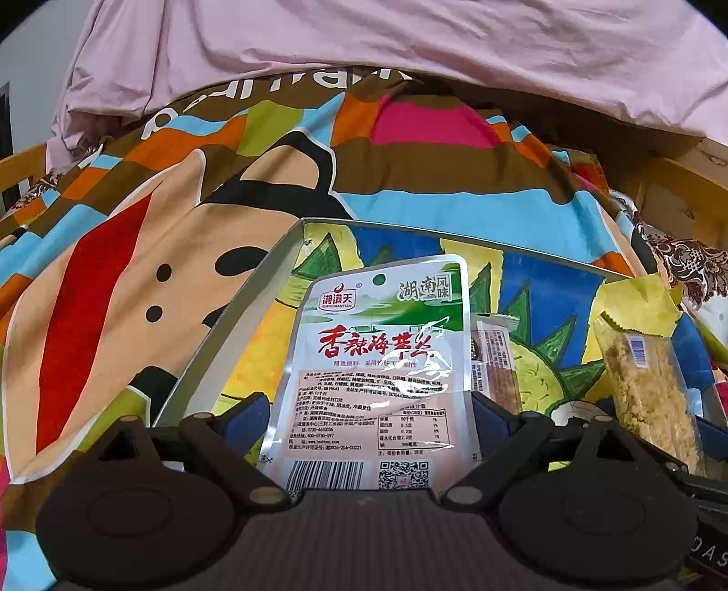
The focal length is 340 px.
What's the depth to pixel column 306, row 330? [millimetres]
Looks like 179 mm.
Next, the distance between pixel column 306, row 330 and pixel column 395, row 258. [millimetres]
About 124 mm apart.
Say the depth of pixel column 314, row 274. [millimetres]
274 mm or so.
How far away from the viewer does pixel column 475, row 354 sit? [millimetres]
It's roughly 180 mm from the lens.
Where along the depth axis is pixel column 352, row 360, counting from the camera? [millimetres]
I'd say 160 mm.
